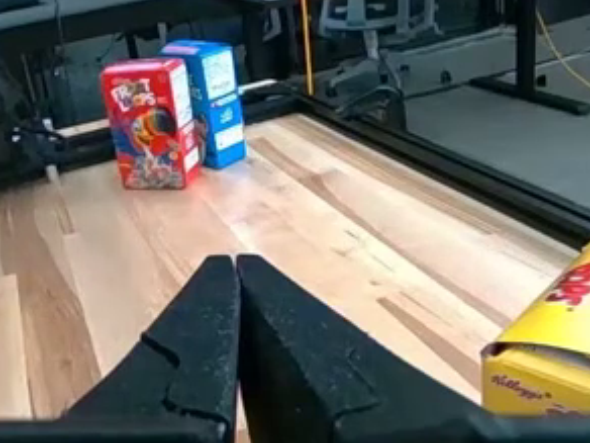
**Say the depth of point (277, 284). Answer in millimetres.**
94 millimeters

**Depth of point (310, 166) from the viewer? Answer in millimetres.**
664 millimeters

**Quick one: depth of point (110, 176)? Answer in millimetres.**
699 millimeters

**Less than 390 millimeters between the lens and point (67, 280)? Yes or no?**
no

